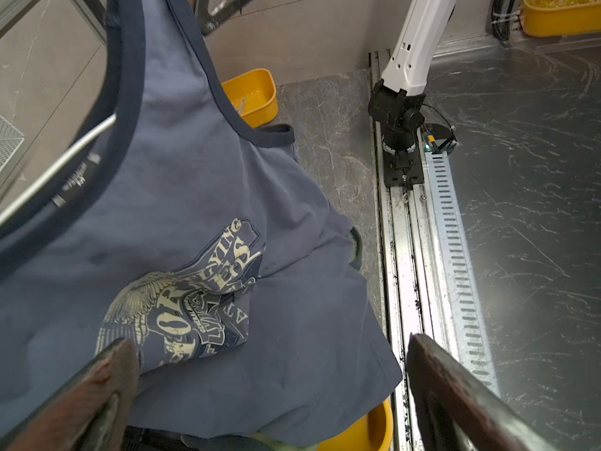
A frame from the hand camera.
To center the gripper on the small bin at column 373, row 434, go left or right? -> right
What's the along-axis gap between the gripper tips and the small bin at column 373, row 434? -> 14.4 centimeters
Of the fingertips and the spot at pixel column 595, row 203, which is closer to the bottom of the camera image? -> the fingertips
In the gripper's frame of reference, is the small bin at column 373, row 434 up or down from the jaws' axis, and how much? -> down by 34.6 centimeters
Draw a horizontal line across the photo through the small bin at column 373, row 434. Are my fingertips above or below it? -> above
